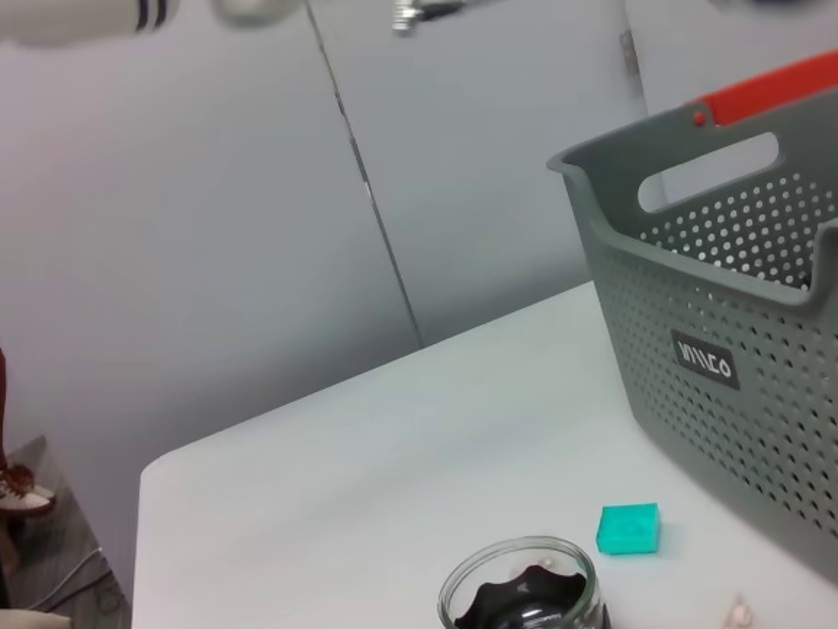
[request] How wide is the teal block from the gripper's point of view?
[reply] 3.5 cm
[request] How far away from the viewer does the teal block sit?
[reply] 50.6 cm
